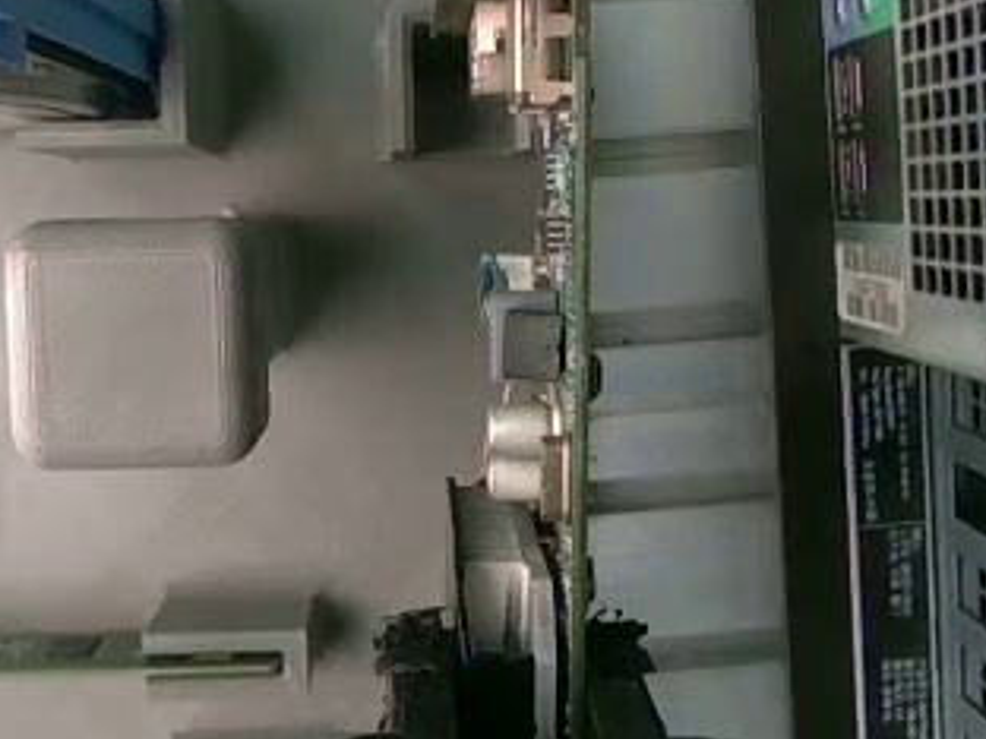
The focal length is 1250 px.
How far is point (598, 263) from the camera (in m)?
0.289
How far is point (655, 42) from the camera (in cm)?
28.4
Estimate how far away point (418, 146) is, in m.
0.270
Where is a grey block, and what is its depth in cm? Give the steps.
Position in the image: (140, 320)
Edge pixels: (142, 223), (147, 466)
Apparent span = sqrt((147 - 142)**2 + (466 - 223)**2) = 243 px
Real span ~ 2.8 cm
Distance = focal length * real span / apparent span = 1250 * 2.8 / 243 = 14.4 cm
